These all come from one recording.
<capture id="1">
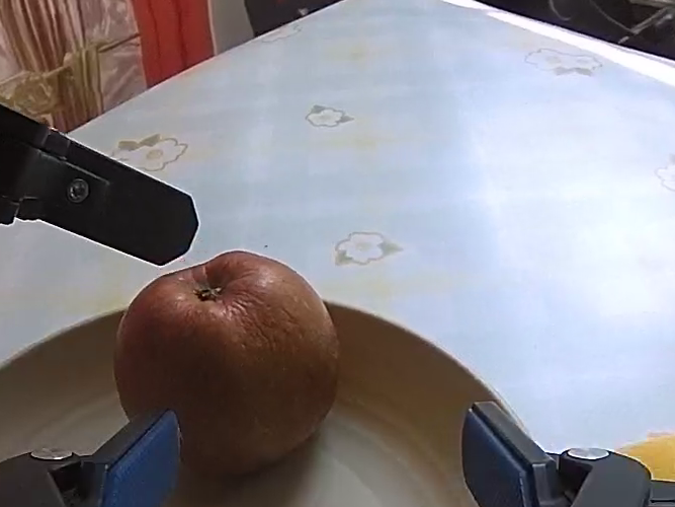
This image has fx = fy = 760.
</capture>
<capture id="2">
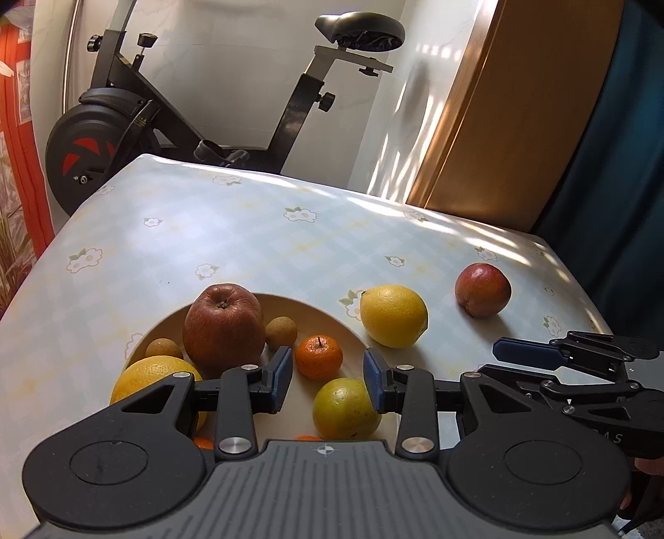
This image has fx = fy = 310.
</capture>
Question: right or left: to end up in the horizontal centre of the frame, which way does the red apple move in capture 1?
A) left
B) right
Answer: B

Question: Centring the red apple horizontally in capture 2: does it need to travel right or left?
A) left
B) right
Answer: A

